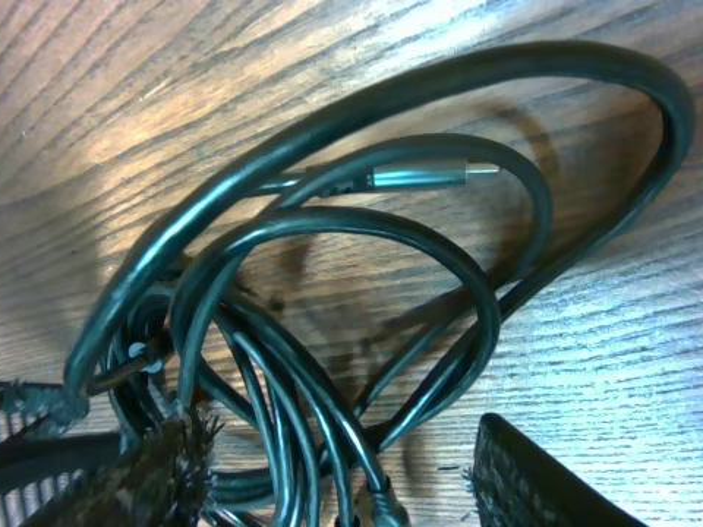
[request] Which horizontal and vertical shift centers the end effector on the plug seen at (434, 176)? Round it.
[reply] right: 2cm / up: 5cm
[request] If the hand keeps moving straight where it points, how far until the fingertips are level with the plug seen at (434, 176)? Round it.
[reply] 3cm
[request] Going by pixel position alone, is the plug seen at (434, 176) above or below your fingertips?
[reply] above
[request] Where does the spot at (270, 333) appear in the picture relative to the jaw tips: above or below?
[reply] above
